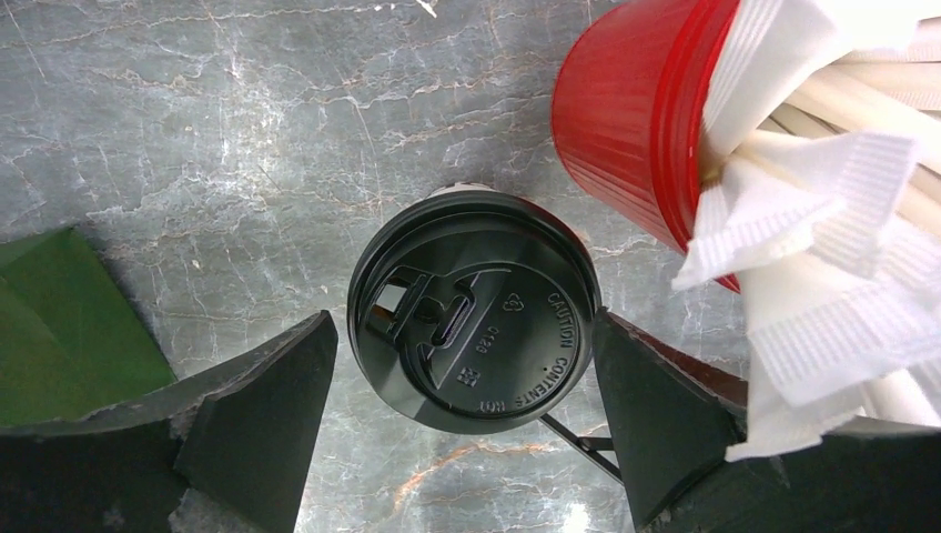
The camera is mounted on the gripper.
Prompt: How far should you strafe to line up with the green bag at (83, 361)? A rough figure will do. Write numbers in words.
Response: left by one hundred eighty-two millimetres

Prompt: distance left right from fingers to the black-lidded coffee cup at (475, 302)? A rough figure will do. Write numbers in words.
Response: right by four millimetres

